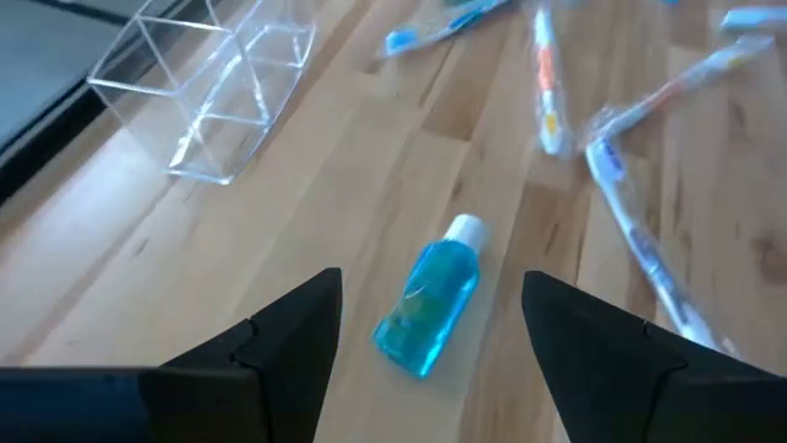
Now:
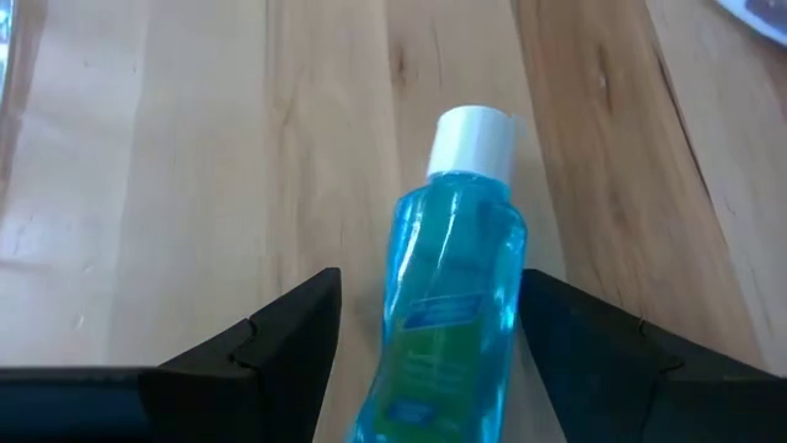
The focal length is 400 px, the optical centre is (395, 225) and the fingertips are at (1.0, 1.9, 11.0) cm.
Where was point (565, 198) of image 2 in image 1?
[504, 283]
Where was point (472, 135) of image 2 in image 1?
[467, 228]
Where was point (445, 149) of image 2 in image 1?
[454, 230]
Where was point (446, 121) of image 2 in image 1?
[459, 218]
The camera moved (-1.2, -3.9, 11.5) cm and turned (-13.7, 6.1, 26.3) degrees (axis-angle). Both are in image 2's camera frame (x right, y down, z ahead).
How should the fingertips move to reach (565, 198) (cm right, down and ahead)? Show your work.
Match in image 1: (504, 283)
Lens distortion: small
Corrected for the turn = (504, 283) rotated by (13.7, -6.1, -26.3) degrees = (454, 146)
Shift in x = 454 − 565 = -111 px
Pixels from centre = 454 − 395 = 59 px
Depth = (focal length × move right − pixels from centre × move ahead) / shift = (400 × (-1.2) − 59 × 11.5) / (-111) = (-480 − 678.5) / (-111) = -1158.5 / (-111) = 10.4 cm
Right of the camera = (x − centre x) × depth / focal length = (565 − 395) × 10.4 / 400 = 4.4 cm
Down from the camera = (y − centre y) × depth / focal length = (198 − 225) × 10.4 / 400 = -0.7 cm
Offset = (right, down, depth) − fingertips = (4.4, -0.7, 10.4) − (1.0, 1.9, 11.0) = (3.4, -2.6, -0.6) cm
Between the fingers? no
